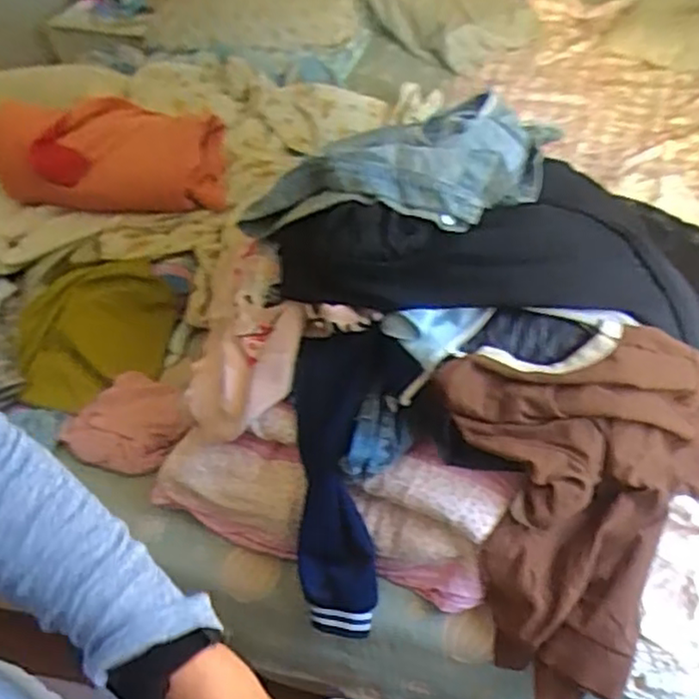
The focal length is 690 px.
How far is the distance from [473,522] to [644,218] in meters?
0.761

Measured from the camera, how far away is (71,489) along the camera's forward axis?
455mm

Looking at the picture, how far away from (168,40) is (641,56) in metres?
1.496

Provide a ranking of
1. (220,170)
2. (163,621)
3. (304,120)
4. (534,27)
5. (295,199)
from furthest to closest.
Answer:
(534,27)
(304,120)
(220,170)
(295,199)
(163,621)

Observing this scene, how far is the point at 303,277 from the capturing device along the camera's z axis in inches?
36.98

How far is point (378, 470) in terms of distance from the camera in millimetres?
864

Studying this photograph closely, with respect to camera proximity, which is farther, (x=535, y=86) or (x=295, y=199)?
(x=535, y=86)

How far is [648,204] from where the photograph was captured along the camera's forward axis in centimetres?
135.3

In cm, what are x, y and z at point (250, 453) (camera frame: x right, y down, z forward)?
(-13.6, 15.1, 100.1)

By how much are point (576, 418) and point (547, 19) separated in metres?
1.735

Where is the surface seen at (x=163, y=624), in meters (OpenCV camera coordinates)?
(-0.110, 0.165, 0.414)

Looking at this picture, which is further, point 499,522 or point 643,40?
point 643,40

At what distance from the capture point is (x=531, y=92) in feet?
5.955

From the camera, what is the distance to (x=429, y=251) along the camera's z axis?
837 mm

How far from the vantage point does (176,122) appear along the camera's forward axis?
149.7 centimetres

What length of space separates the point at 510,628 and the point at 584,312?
40.4 cm

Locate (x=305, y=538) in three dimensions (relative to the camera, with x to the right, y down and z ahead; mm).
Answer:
(-60, 261, 939)

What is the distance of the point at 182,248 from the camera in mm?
1439

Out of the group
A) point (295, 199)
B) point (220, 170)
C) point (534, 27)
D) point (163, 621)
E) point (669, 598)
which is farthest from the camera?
point (534, 27)

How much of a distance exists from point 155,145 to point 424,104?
63.2 cm

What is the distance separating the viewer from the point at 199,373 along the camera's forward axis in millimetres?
1017

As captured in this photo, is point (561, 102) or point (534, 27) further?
point (534, 27)

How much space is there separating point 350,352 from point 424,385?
0.381 ft
